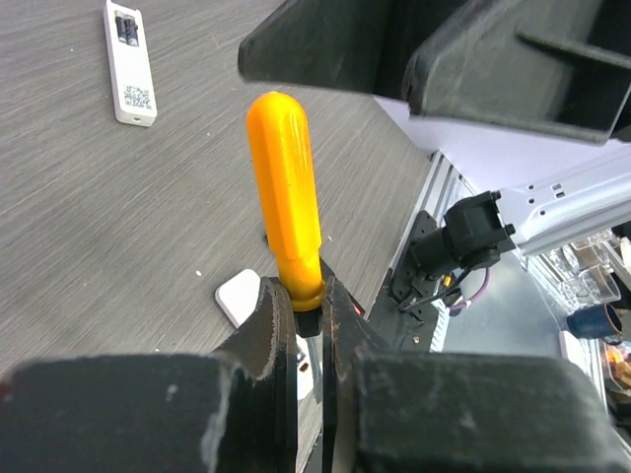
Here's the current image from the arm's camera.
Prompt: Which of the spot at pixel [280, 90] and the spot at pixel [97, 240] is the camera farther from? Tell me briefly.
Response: I think the spot at pixel [280, 90].

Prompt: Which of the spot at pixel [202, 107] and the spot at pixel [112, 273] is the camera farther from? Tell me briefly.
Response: I think the spot at pixel [202, 107].

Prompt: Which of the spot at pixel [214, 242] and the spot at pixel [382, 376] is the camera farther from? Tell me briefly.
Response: I think the spot at pixel [214, 242].

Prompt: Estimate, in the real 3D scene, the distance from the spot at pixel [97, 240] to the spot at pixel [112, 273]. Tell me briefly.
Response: Roughly 0.031 metres in a straight line.

